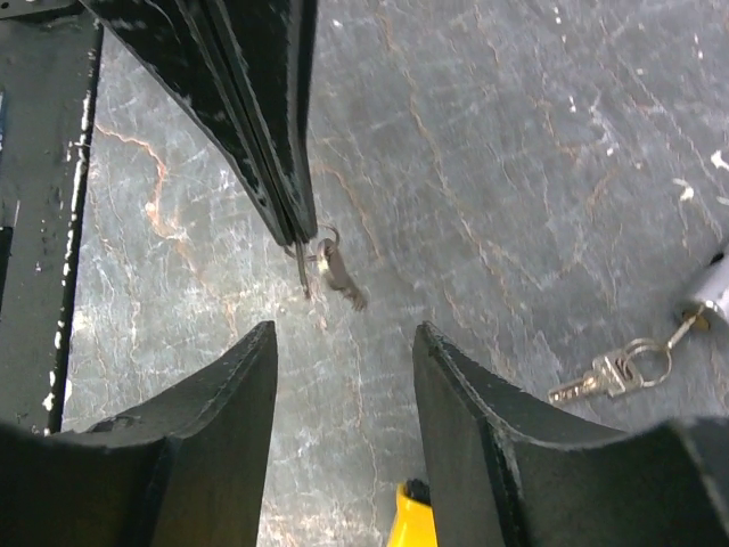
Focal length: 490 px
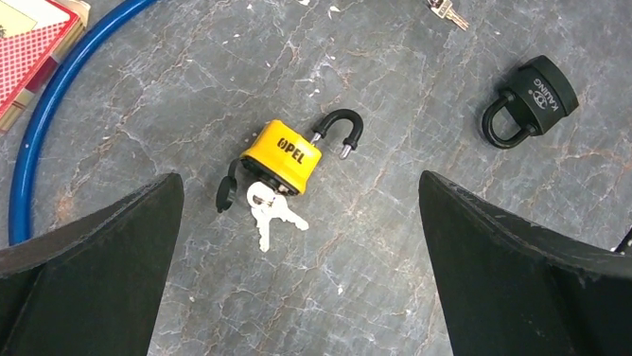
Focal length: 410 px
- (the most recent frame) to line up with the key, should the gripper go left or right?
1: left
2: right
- 2
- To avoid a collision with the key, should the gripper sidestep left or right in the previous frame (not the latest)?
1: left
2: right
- 1
